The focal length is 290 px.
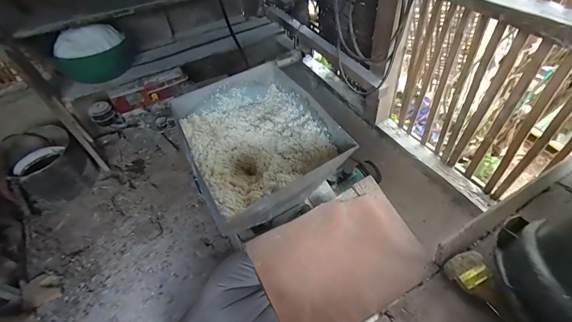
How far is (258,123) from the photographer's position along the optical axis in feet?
1.840

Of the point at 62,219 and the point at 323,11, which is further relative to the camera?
the point at 62,219

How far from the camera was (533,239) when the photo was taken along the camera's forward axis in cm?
46.4

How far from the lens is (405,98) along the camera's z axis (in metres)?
1.256

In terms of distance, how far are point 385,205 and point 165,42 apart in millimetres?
1832

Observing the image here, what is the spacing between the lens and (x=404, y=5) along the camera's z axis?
883mm

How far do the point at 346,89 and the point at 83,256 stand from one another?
168.4 cm

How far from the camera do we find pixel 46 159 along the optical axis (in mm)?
1595

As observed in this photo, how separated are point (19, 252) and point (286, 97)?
1.946 m

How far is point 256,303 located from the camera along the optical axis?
868 millimetres

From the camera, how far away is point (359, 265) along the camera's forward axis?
0.554 meters

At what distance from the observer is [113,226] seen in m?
1.736

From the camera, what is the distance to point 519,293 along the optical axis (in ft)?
1.369

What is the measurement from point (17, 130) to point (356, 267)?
2470 mm

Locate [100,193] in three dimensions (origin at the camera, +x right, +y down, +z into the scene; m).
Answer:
(-1.186, 0.208, 1.874)

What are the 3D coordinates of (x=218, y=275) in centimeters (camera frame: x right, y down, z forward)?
(-22.9, 38.6, 98.9)

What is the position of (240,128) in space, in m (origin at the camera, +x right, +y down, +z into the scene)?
(-0.087, -0.062, 0.563)

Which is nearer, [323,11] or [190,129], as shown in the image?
[190,129]

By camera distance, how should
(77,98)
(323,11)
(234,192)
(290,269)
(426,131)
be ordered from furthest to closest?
(77,98)
(323,11)
(426,131)
(290,269)
(234,192)

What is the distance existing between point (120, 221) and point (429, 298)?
5.712 feet

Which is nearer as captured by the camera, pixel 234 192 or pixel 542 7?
pixel 234 192

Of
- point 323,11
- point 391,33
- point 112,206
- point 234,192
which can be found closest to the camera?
point 234,192

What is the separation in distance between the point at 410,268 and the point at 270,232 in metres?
0.277
